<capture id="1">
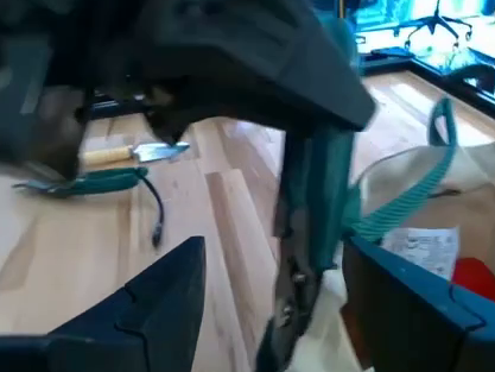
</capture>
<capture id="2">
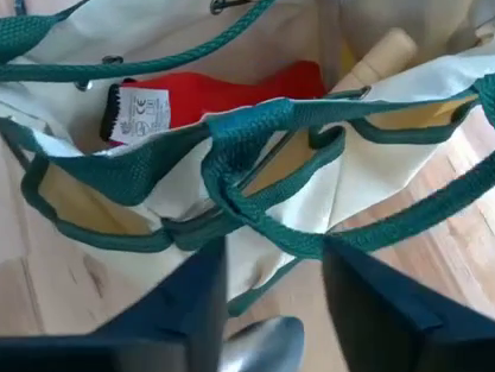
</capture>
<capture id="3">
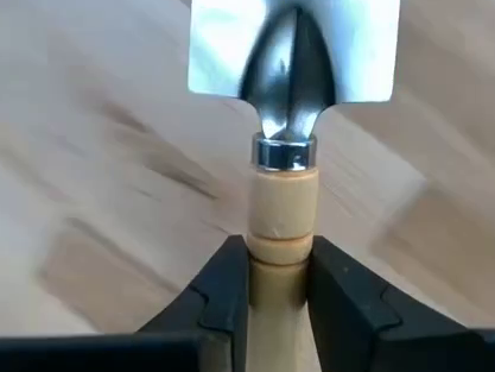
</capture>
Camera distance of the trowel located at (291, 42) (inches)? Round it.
About 3 inches
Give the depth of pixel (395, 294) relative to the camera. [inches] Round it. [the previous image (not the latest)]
About 3 inches
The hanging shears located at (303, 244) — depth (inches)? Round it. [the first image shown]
About 6 inches
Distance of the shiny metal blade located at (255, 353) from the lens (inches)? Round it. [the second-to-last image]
About 9 inches
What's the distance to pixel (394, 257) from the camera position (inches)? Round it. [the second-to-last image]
About 10 inches
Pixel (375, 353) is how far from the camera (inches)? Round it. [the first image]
About 3 inches
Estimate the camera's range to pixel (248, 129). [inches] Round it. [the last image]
About 5 inches
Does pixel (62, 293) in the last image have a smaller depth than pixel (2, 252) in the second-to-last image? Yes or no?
Yes
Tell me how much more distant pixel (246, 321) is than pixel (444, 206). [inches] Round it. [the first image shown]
About 3 inches
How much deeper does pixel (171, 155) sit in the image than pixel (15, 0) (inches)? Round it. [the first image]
About 16 inches
